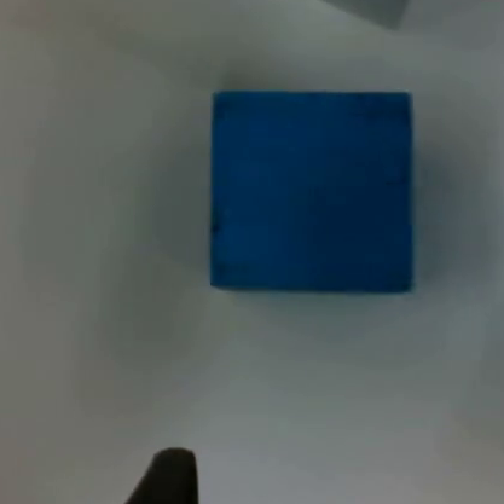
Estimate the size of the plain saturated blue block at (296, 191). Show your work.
Physical span ≈ 4.8 cm
Endpoints: (211, 190), (411, 193)
Apparent span = √((411 - 211)² + (193 - 190)²) = 200 px
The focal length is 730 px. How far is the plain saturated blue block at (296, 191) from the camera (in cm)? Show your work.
Depth = focal length · physical span / apparent span = 730 · 4.8 / 200 = 17.5 cm
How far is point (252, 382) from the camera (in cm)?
22.4
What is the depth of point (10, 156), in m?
0.235
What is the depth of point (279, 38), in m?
0.231
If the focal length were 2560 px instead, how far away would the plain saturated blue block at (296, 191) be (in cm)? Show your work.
Depth = focal length · physical span / apparent span = 2560 · 4.8 / 200 = 61.4 cm
